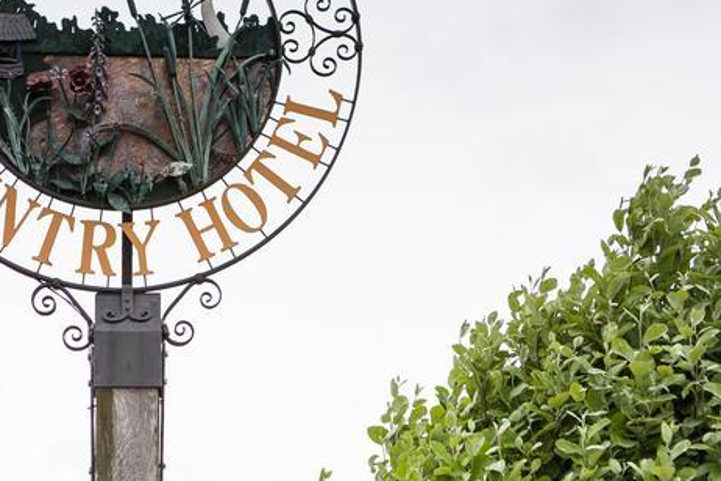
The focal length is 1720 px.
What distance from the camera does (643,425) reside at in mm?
8237

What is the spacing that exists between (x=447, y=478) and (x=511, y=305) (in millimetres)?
1103

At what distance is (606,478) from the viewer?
8.18 meters

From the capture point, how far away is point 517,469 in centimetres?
798

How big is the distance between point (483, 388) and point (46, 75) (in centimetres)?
288

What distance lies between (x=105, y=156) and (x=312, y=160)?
1151 millimetres

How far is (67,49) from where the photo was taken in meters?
9.31

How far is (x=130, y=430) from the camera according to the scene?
892 centimetres

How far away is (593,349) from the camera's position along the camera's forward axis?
28.5 feet

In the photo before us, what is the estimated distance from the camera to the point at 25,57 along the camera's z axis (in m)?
9.32

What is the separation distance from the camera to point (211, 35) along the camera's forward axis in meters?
9.42

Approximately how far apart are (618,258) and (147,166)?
2576mm

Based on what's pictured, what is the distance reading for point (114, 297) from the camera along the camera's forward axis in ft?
29.8

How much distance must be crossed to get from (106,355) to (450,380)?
180cm

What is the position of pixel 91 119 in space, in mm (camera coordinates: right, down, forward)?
(-1465, -659, 9303)

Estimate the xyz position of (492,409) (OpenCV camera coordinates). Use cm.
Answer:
(67, 86, 877)

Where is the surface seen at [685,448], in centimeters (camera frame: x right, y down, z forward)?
(149, 96, 801)

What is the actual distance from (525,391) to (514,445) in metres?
0.45
